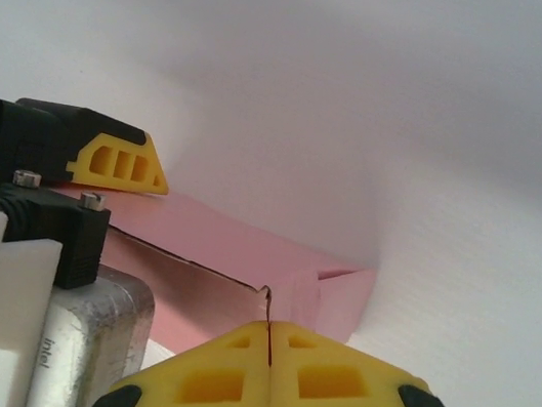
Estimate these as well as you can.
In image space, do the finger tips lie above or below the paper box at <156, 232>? The finger tips appear below the paper box at <156, 232> in the 2D image.
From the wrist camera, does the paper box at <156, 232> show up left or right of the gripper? The lateral correction needed for the paper box at <156, 232> is to the left.
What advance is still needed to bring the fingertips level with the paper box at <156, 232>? Depth-wise, along the approach, the paper box at <156, 232> lies in front of the fingers by 4.3 cm.
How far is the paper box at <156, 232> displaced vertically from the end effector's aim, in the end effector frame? According to the wrist camera, the paper box at <156, 232> sits relative to the claw's center line at 0.2 cm up.
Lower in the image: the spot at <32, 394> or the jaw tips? The spot at <32, 394> is lower in the image.
